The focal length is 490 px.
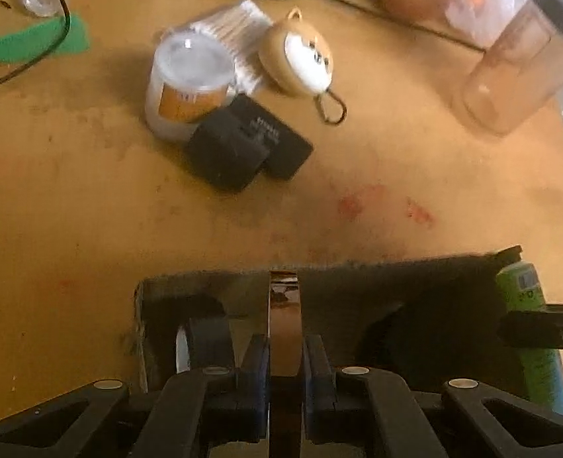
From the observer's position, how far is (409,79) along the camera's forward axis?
470mm

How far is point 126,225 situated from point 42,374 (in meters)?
0.109

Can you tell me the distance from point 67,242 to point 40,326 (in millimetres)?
56

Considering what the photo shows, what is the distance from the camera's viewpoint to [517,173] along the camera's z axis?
18.28 inches

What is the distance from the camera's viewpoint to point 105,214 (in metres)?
0.305

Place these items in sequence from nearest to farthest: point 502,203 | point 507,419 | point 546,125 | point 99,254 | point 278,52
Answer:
1. point 507,419
2. point 99,254
3. point 278,52
4. point 502,203
5. point 546,125

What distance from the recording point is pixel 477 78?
0.437m

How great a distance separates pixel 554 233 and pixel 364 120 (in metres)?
0.227

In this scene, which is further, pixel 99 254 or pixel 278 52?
pixel 278 52

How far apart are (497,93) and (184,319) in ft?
1.182

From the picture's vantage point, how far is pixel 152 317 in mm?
214

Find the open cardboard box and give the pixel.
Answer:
[446, 274]

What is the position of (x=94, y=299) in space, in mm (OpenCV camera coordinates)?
(-112, 42, 279)

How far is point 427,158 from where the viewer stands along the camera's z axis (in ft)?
1.394

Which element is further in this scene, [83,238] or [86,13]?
[86,13]

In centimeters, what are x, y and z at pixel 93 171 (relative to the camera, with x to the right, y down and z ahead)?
(-12.7, -3.9, 31.5)

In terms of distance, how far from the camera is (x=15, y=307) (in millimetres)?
259

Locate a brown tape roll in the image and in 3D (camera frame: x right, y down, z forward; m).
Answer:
[284,323], at (0.001, 0.024, 0.123)

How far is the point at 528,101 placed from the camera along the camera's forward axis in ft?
1.351
